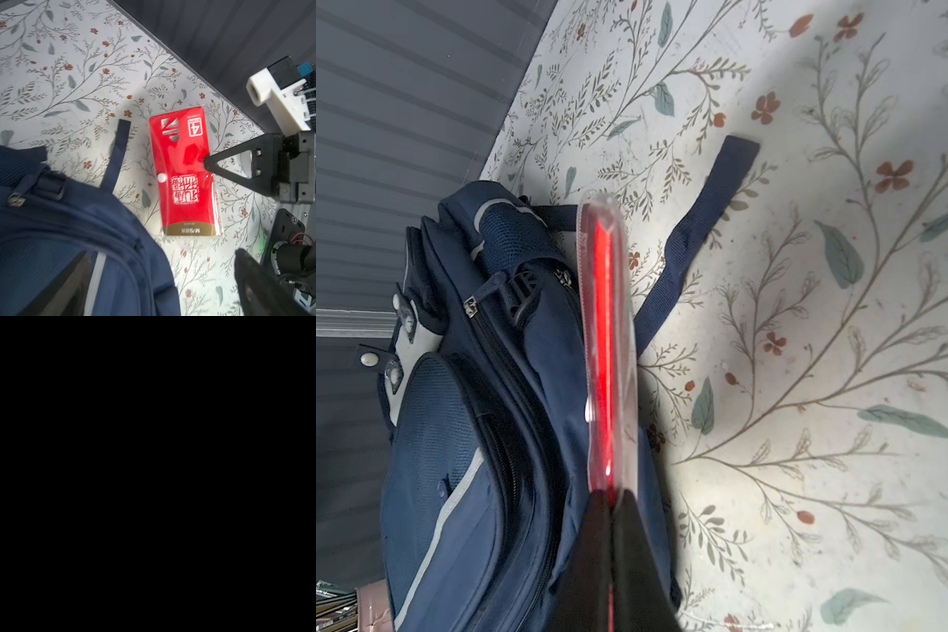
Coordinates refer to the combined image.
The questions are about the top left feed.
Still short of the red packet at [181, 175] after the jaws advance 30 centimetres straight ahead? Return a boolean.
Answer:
false
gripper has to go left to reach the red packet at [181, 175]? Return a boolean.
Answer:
false
